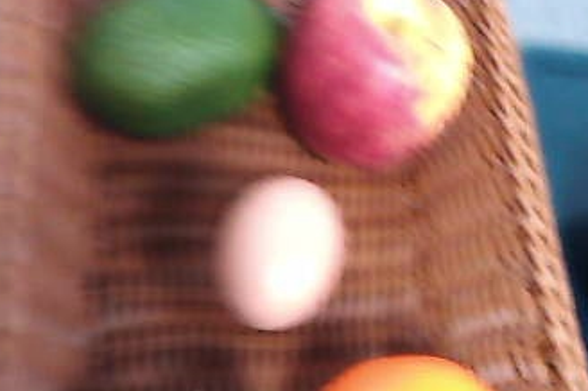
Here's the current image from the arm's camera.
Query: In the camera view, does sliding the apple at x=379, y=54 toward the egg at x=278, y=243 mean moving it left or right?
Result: left
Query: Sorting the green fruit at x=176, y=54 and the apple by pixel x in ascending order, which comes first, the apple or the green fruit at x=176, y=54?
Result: the green fruit
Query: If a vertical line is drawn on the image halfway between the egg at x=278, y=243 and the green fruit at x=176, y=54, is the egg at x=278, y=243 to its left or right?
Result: right
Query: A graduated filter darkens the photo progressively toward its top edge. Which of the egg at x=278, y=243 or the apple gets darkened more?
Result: the apple
